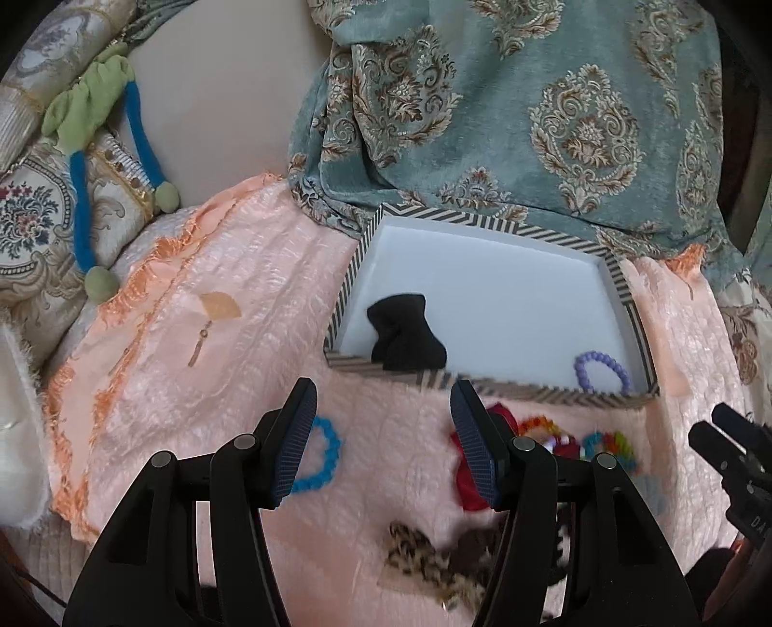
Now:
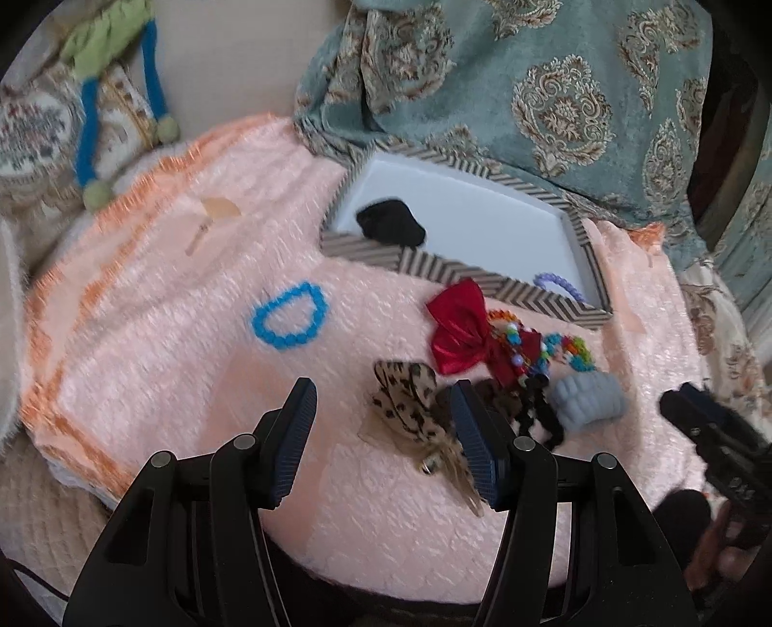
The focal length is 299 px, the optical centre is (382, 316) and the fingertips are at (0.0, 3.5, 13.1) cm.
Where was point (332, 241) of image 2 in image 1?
[340, 361]
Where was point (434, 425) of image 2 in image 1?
[454, 576]
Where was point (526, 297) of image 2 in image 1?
[564, 399]
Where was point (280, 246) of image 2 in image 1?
[282, 368]
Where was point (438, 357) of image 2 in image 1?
[463, 495]
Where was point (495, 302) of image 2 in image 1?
[530, 405]
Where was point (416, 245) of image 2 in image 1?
[437, 368]
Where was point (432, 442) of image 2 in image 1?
[452, 588]
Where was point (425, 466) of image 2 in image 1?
[445, 605]
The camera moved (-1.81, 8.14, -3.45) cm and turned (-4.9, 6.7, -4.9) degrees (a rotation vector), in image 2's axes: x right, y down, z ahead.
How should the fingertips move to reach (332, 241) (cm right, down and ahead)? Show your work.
In image 1: (340, 361)
Lens distortion: small
Without the rotation = (340, 361) rotated by (4.9, -6.7, 4.9) degrees = (301, 331)
Shift in y = 331 - 241 = 90 px
Pixels from centre = 331 - 316 = 15 px
Depth = (focal length * move down - pixels from centre * move ahead) / shift = (299 * 8.14 - 15 * (-3.45)) / 90 = (2433.86 - (-51.75)) / 90 = 2485.61 / 90 = 27.6 cm
Right of the camera: about -4.7 cm
Down from the camera: about -7.1 cm
From the fingertips = (right, down, depth) - fingertips = (-4.7, -7.1, 27.6) - (0.0, 3.5, 13.1) = (-4.7, -10.6, 14.5) cm
If I closed now, would that point be between the fingertips? no
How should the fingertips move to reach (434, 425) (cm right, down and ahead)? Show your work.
In image 1: (454, 576)
Lens distortion: too large to triangulate
Depth: about 17.8 cm
Right of the camera: about 3.3 cm
Down from the camera: about 6.9 cm
From the fingertips = (right, down, depth) - fingertips = (3.3, 6.9, 17.8) - (0.0, 3.5, 13.1) = (3.3, 3.4, 4.7) cm
If I closed now, would that point be between the fingertips? no
